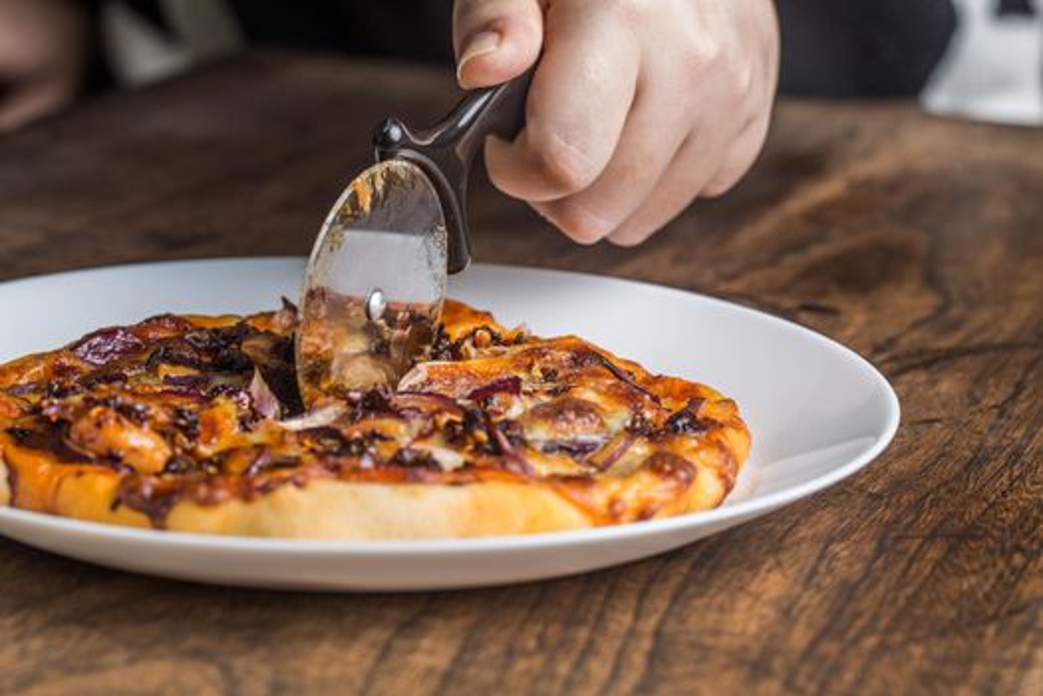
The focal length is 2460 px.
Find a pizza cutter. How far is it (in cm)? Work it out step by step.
Position in the image: (396, 247)
Edges: (312, 402), (523, 76)
Apparent size = √((523 - 312)² + (402 - 76)²) = 388 px
True size ≈ 10.5 cm
Depth = focal length · true size / apparent size = 2460 · 10.5 / 388 = 66.6 cm
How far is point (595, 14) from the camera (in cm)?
73.9
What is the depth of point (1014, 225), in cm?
96.3
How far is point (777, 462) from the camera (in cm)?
65.4
